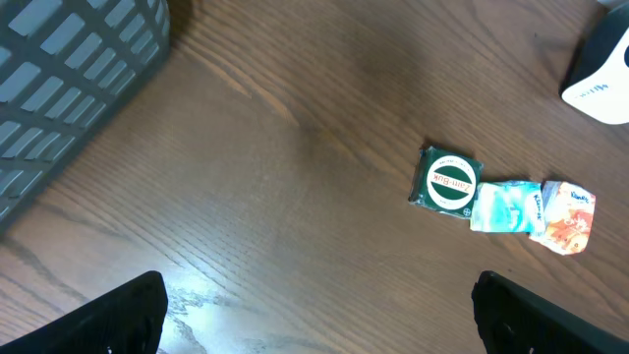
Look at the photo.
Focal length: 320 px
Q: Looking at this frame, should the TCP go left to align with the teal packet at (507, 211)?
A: no
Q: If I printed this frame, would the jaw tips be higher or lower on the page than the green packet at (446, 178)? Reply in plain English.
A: The jaw tips are lower in the frame.
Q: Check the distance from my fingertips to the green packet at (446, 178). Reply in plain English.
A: approx 0.273 metres
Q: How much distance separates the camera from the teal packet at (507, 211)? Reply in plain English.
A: The camera is 0.332 metres from the teal packet at (507, 211).
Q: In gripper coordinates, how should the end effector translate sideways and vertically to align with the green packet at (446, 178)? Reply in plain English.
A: To center the green packet at (446, 178) on the tool axis, the gripper moves 0.134 metres to the right and 0.074 metres down.
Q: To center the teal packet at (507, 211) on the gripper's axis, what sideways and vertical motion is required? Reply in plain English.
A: Aligning the claw with the teal packet at (507, 211) in the end effector's frame takes 0.200 metres to the right and 0.106 metres down.
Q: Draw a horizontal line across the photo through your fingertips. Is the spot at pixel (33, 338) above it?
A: No.
